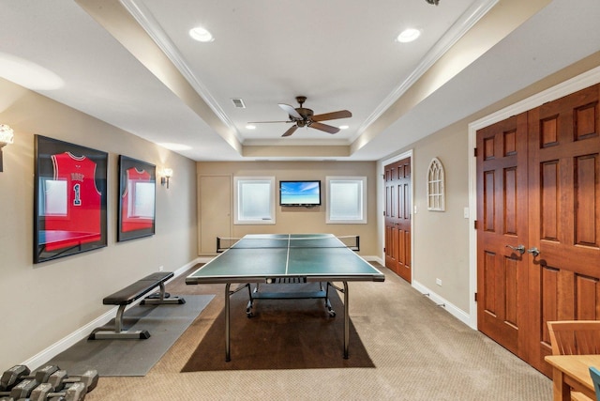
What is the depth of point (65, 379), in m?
1.988
